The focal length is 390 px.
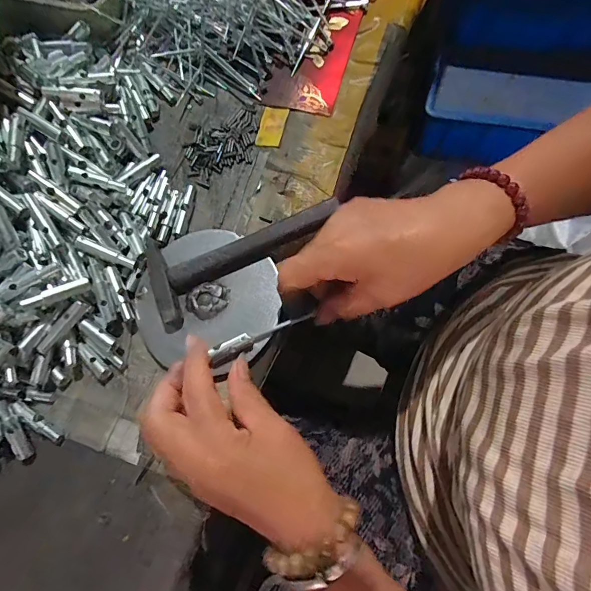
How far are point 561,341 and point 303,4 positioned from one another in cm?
40.4

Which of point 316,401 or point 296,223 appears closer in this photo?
point 296,223

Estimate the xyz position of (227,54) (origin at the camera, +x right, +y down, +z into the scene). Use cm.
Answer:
(-7.0, -24.9, 40.5)

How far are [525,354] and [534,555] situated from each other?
113 mm

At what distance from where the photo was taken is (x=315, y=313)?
313 mm

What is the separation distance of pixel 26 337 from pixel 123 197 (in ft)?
0.474

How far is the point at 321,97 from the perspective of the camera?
15.26 inches

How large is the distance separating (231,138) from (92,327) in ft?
0.717

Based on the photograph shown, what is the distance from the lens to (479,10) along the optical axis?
0.855 meters

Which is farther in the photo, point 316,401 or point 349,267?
point 316,401

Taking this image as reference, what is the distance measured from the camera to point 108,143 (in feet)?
1.198

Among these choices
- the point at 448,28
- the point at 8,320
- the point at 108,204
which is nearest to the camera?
the point at 8,320

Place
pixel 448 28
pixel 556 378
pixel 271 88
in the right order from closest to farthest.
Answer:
pixel 556 378, pixel 271 88, pixel 448 28

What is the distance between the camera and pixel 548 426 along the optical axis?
0.230 m

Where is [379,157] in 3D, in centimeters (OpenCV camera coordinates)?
(19.4, -31.9, 90.1)

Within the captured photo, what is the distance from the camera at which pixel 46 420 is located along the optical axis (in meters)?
0.332

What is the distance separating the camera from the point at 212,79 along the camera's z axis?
409mm

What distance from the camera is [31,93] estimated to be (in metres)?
0.366

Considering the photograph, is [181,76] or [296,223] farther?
[181,76]

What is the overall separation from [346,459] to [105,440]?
0.234 m

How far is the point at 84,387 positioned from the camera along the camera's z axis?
0.336 meters

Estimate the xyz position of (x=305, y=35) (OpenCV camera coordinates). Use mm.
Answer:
(10, -265, 399)

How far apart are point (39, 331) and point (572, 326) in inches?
15.17
